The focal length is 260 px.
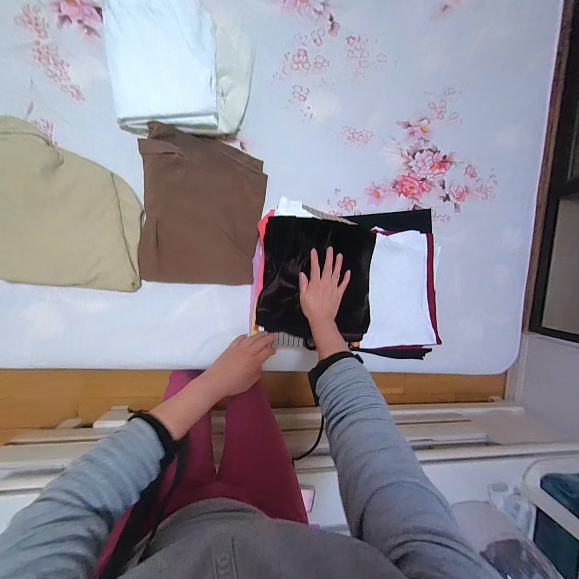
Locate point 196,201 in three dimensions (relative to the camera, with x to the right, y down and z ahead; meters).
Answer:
(-0.226, -0.214, 0.638)

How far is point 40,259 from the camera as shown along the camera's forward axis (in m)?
0.601

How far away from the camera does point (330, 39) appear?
695 millimetres

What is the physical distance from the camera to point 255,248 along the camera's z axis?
69.2 centimetres

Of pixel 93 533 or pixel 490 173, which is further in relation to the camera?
pixel 490 173

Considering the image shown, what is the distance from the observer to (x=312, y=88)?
2.295 ft

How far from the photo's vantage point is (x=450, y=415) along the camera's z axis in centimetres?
120.8

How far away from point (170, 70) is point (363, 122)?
0.490 metres

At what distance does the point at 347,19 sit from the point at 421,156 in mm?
410

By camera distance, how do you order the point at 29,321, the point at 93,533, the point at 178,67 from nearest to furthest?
the point at 93,533 < the point at 178,67 < the point at 29,321

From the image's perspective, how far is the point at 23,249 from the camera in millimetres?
593

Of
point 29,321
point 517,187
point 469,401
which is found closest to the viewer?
point 29,321

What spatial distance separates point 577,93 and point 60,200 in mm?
2155

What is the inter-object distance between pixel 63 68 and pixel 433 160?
0.966 m

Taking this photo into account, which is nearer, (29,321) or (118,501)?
(118,501)

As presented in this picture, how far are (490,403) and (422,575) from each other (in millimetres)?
1542

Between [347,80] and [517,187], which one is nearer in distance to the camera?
[347,80]

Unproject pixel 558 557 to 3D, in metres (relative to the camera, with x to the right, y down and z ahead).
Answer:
(0.850, 0.849, 0.826)

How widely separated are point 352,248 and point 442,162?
0.444 meters

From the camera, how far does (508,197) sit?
787 millimetres

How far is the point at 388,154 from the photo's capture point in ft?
2.416

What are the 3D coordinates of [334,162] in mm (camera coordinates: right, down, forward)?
(125, -350, 722)

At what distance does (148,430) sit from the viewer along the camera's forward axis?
34.1cm
